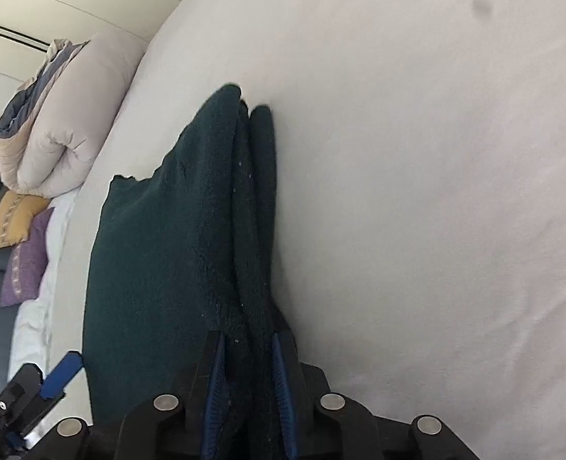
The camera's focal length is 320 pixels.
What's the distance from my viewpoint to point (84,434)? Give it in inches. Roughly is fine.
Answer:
Around 2 inches.
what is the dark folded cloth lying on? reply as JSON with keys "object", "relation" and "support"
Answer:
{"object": "dark folded cloth", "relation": "on", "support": "pale fabric surface"}
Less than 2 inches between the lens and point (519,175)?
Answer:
No.
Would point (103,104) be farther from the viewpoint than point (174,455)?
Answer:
Yes.
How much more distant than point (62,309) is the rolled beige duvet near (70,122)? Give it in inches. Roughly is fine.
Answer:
Around 6 inches.
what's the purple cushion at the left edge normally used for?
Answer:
resting or leaning on
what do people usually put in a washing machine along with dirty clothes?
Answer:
laundry detergent
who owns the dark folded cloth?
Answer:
Can't tell who owns it from a photo.
